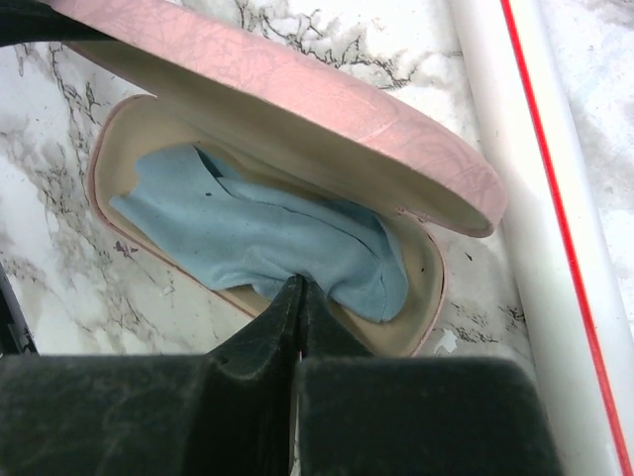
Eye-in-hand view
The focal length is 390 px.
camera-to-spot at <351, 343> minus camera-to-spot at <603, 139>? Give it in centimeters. roughly -4.1 cm
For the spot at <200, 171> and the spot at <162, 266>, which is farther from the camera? the spot at <162, 266>
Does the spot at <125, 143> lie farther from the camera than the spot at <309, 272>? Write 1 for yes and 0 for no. 1
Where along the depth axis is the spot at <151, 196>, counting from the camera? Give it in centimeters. roughly 16.4 cm
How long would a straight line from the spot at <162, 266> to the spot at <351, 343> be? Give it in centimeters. roughly 12.4 cm
